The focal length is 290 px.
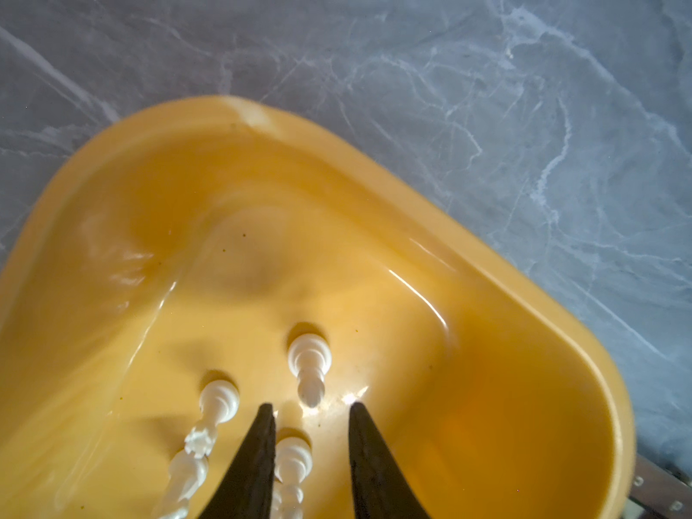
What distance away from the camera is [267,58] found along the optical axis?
0.377 ft

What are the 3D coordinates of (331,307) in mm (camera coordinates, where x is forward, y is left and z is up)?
(132, 7, -20)

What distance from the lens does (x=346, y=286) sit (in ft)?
0.431

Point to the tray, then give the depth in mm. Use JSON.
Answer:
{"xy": [132, 180], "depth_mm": 63}

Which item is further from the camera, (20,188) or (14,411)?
(20,188)

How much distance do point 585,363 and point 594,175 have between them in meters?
0.100

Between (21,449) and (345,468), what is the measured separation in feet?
0.434

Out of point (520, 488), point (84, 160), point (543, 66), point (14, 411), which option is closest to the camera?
point (84, 160)

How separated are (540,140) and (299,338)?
0.134m

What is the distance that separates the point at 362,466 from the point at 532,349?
2.33 inches

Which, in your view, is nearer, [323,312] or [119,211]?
[119,211]

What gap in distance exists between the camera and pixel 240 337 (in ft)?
0.423

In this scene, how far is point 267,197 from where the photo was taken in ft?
0.382

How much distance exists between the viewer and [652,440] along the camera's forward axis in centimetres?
17.3

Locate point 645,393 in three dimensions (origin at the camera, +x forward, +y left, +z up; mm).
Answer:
(167, -150, -63)

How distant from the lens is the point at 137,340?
0.121 metres

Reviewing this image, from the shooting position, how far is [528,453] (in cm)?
10.4

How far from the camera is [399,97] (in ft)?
0.410
